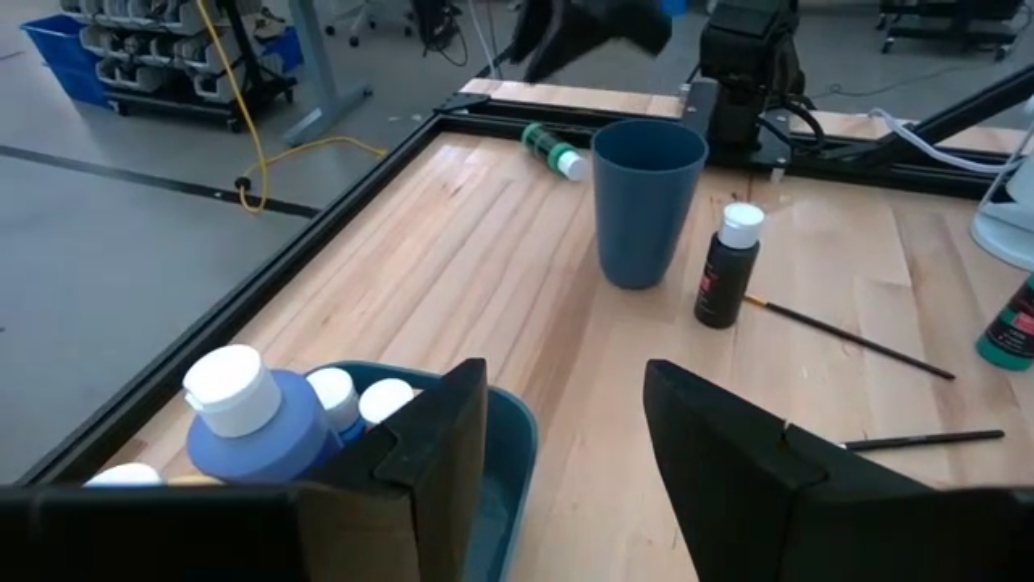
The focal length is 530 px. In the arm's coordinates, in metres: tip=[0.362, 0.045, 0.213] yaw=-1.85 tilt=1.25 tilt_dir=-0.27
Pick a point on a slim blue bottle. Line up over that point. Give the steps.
Slim blue bottle: pixel (260, 437)
Where the gripper would land: below the image
Error right in the image ≈ -0.109 m
Error up in the image ≈ 0.046 m
Image right, in the arm's axes = (cos(yaw), sin(yaw)) = (cos(-1.85), sin(-1.85)) = (-0.276, -0.961)
Image up, in the arm's axes = (-sin(yaw), cos(yaw)) = (0.961, -0.276)
Move = error right * image right + error up * image up = -0.109 * (-0.276, -0.961) + 0.046 * (0.961, -0.276) = (0.074, 0.092) m
Target = tip + move = (0.362, 0.045) + (0.074, 0.092) = (0.436, 0.137) m
Length of the move = sqrt(0.074^2 + 0.092^2) = 0.118 m
Lined up already (within 0.02 m)? 0.118 >= 0.02, so no
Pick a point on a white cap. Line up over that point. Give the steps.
White cap: pixel (231, 387)
Where the gripper would land: below the image
Error right in the image ≈ -0.112 m
Error up in the image ≈ 0.049 m
Image right, in the arm's axes = (cos(yaw), sin(yaw)) = (cos(-1.85), sin(-1.85)) = (-0.276, -0.961)
Image up, in the arm's axes = (-sin(yaw), cos(yaw)) = (0.961, -0.276)
Move = error right * image right + error up * image up = -0.112 * (-0.276, -0.961) + 0.049 * (0.961, -0.276) = (0.078, 0.094) m
Target = tip + move = (0.362, 0.045) + (0.078, 0.094) = (0.440, 0.139) m
Length of the move = sqrt(0.078^2 + 0.094^2) = 0.122 m
Lined up already (within 0.02 m)? 0.122 >= 0.02, so no
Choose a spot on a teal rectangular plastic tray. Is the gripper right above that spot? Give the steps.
Teal rectangular plastic tray: pixel (511, 429)
Where the gripper would land: below the image
Error right in the image ≈ -0.019 m
Error up in the image ≈ 0.104 m
Image right, in the arm's axes = (cos(yaw), sin(yaw)) = (cos(-1.85), sin(-1.85)) = (-0.276, -0.961)
Image up, in the arm's axes = (-sin(yaw), cos(yaw)) = (0.961, -0.276)
Move = error right * image right + error up * image up = -0.019 * (-0.276, -0.961) + 0.104 * (0.961, -0.276) = (0.105, -0.010) m
Target = tip + move = (0.362, 0.045) + (0.105, -0.010) = (0.467, 0.035) m
Length of the move = sqrt(0.105^2 + (-0.010)^2) = 0.105 m
Lined up (within 0.02 m)? 0.105 >= 0.02, so no
